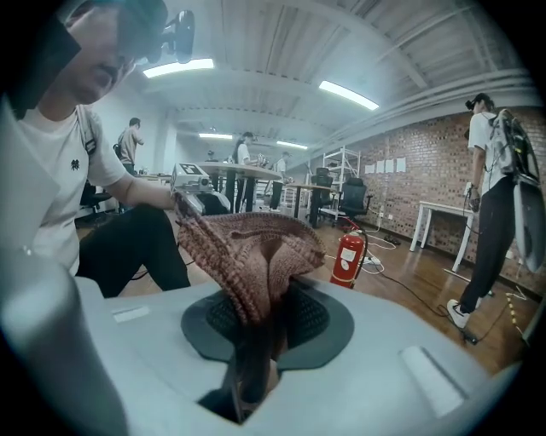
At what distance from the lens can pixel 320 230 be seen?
82.95 inches

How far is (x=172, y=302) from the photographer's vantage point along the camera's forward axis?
0.05m

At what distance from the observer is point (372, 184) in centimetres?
251.8

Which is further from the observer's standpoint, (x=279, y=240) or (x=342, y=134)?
(x=342, y=134)

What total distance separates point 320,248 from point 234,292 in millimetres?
69

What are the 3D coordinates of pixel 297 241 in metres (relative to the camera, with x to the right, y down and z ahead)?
(0.018, 0.020, 0.095)

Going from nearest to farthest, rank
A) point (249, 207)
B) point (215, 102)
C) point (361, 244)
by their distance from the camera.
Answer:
point (361, 244)
point (249, 207)
point (215, 102)

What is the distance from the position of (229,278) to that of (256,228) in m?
0.04

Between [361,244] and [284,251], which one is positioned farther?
[361,244]

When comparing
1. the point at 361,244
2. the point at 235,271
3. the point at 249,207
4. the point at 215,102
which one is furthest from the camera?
the point at 215,102

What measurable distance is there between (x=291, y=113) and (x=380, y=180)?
2757 mm

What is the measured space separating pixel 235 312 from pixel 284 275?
0.140ft

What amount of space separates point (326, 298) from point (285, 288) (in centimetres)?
2.9

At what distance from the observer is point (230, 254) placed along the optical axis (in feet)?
0.24

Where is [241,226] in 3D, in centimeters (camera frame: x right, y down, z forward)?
(-2.2, 0.8, 8.8)

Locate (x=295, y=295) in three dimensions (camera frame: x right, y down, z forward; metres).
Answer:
(0.016, 0.057, 0.082)

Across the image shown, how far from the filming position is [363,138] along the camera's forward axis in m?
2.62

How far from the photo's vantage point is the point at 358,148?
2908mm

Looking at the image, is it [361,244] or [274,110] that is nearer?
[361,244]

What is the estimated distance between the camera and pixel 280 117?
3043mm

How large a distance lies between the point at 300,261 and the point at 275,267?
0.061 ft

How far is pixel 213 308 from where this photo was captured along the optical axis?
0.06m

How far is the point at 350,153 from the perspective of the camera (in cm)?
285.8
